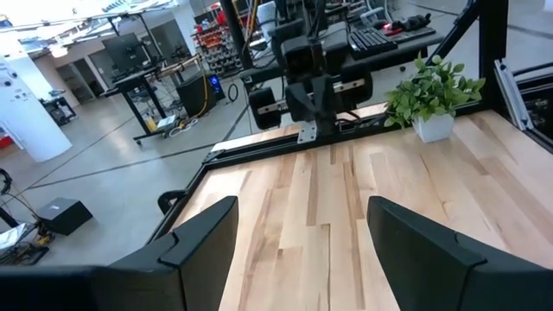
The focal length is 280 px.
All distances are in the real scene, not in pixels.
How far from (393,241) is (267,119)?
15.29 inches

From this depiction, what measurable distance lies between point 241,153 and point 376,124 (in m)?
0.385

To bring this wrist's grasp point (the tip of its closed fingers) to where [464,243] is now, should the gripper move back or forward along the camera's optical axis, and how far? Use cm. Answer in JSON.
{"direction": "back", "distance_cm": 4.1}

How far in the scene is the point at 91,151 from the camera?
4.928 m

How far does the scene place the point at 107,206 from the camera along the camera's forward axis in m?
2.913

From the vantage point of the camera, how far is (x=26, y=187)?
13.571 ft

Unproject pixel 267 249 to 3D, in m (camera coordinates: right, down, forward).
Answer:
(-0.020, 0.155, 0.475)

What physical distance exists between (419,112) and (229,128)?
3391 millimetres

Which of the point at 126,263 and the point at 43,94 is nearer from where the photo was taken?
the point at 126,263

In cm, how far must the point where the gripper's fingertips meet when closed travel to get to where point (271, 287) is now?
34.4

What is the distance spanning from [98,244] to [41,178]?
2.940m

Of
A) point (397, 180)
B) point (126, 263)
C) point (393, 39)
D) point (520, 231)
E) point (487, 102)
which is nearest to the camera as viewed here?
point (126, 263)

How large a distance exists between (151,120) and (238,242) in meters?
4.579

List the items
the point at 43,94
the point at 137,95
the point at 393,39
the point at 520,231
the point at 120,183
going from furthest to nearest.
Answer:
the point at 43,94
the point at 137,95
the point at 120,183
the point at 393,39
the point at 520,231

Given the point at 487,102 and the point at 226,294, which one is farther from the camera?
the point at 487,102

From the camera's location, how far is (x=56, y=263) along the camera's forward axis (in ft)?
7.535

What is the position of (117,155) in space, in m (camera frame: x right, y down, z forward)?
(-2.470, -0.034, 4.269)

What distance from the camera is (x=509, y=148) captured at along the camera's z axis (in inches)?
19.34

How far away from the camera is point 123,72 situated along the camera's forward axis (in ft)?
12.488

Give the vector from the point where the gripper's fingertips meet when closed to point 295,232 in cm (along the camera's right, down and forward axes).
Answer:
(1.8, 11.1, 37.7)

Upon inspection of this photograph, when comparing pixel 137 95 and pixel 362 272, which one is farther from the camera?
pixel 137 95

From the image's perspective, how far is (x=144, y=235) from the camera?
7.391 feet

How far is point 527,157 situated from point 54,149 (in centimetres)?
622.7

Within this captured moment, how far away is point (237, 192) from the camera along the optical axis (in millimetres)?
665

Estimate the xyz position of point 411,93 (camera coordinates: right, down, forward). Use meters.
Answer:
(0.252, -0.122, 0.529)

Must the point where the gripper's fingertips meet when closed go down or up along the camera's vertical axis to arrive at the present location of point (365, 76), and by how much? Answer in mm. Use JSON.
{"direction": "up", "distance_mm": 145}

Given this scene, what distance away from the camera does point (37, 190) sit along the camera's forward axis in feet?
13.210
